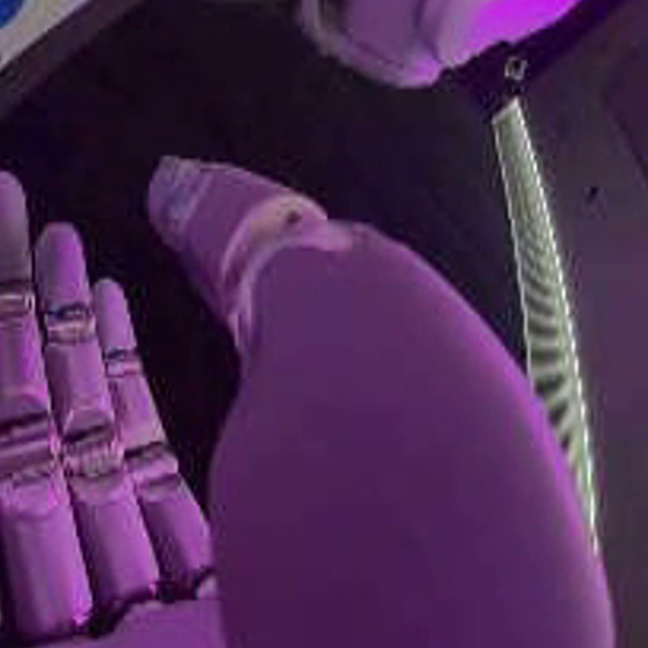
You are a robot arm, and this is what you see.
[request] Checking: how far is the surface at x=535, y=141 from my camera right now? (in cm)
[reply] Close to 248.0 cm.
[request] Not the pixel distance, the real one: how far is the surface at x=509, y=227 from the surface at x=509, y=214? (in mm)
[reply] Best guess: 113 mm.
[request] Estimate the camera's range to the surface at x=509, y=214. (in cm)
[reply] About 237.8 cm from the camera.
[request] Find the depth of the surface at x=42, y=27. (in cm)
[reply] Estimated at 26.9 cm.
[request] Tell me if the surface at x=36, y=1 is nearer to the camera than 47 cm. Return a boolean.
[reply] true
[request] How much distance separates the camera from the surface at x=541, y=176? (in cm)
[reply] Close to 230.3 cm.
